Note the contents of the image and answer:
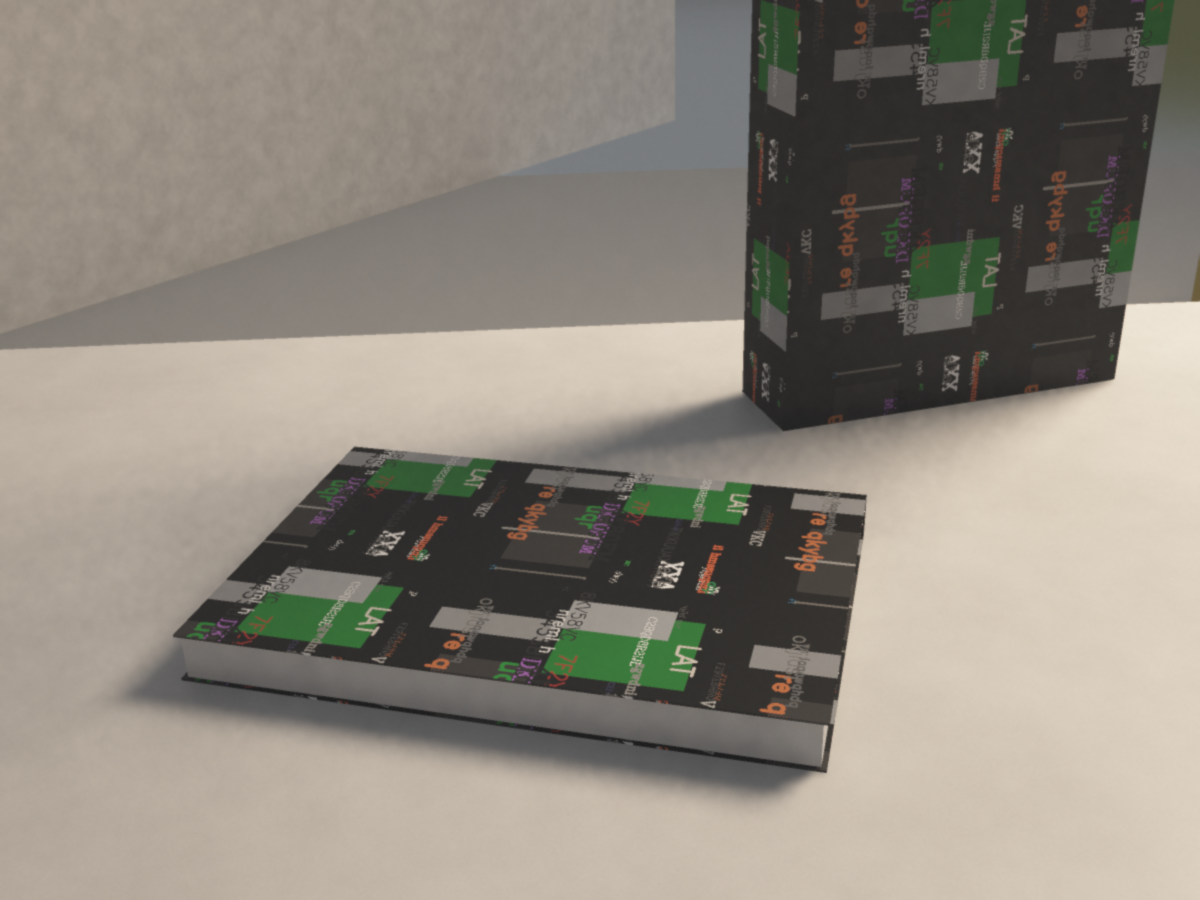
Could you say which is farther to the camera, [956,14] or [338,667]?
[956,14]

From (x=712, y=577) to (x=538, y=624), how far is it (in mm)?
72

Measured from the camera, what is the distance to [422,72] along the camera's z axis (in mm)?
4478

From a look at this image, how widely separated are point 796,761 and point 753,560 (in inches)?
3.95

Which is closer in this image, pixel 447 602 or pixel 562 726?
pixel 562 726

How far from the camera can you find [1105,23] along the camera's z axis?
0.63 metres

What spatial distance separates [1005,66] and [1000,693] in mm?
309

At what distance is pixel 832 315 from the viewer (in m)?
0.65

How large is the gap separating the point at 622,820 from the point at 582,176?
459.8cm

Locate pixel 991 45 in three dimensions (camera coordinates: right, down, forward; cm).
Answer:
(18.1, -18.7, 61.3)

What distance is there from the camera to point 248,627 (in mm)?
482

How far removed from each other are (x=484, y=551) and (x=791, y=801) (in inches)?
6.57

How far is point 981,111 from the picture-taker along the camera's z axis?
2.053 feet

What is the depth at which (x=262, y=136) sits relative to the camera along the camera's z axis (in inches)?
158.46

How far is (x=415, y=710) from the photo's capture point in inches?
18.36

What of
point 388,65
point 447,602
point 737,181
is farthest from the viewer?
point 737,181

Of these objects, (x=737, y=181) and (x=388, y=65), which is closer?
(x=388, y=65)

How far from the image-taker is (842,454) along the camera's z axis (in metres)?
0.64

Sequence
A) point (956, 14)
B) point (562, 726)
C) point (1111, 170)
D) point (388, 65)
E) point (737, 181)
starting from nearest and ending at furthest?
1. point (562, 726)
2. point (956, 14)
3. point (1111, 170)
4. point (388, 65)
5. point (737, 181)

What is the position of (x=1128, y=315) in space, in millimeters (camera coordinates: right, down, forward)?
(321, -82, 806)

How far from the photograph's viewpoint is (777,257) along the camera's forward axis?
641 mm

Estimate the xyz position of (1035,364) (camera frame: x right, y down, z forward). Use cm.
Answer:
(22.9, -4.5, 69.7)

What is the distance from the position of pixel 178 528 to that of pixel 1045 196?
0.44m
